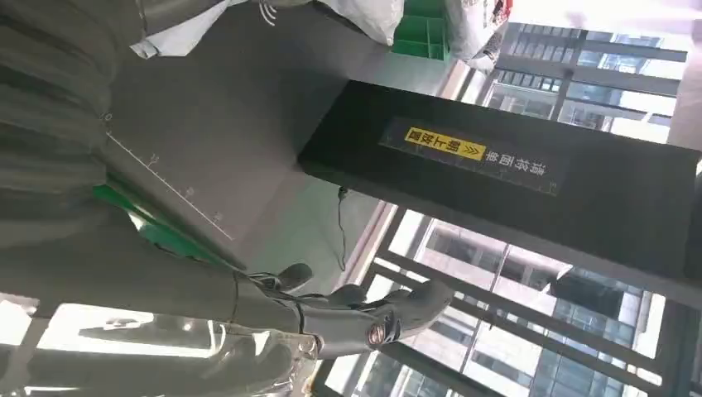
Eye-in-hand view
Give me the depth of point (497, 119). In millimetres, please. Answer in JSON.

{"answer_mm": 437}

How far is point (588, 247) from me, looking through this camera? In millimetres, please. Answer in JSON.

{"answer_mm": 344}

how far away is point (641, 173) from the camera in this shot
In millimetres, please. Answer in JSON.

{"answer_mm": 364}

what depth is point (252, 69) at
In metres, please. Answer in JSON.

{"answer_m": 0.361}

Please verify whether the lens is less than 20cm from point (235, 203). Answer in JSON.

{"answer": false}

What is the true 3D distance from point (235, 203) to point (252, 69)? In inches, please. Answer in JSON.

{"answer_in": 5.8}

